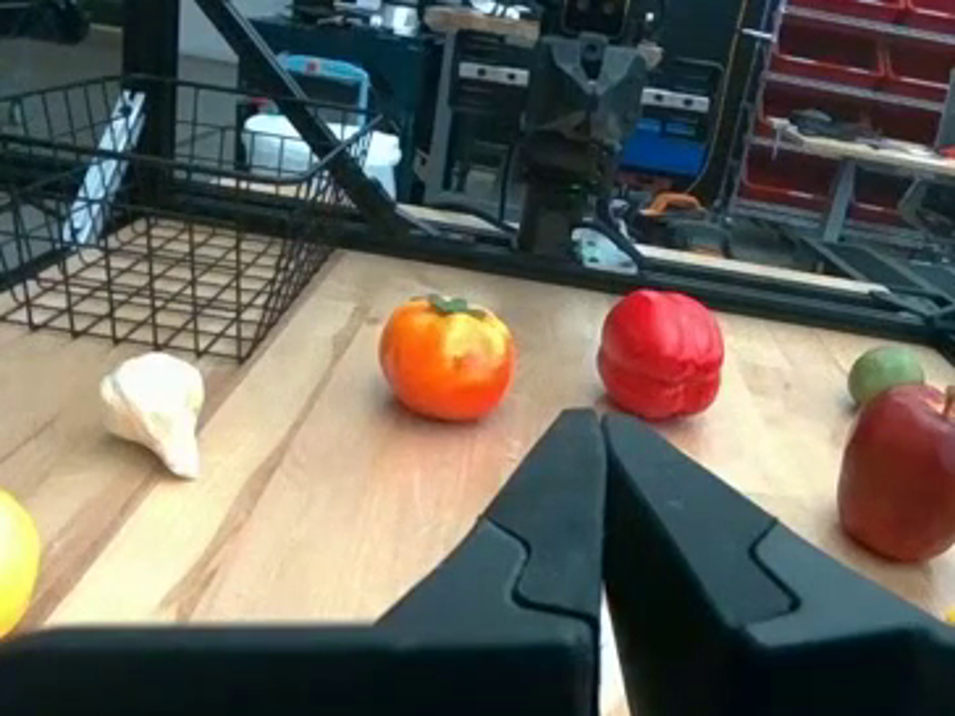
Does a 160 mm opening suffice to grasp the orange tomato @ (x=447, y=339) across its width? (Y/N)

Y.

How far is the garlic bulb @ (x=156, y=386) from the red apple @ (x=924, y=468)?

About 367 mm.

Tell which is farther away: the garlic bulb @ (x=156, y=386) or the orange tomato @ (x=447, y=339).

The orange tomato.

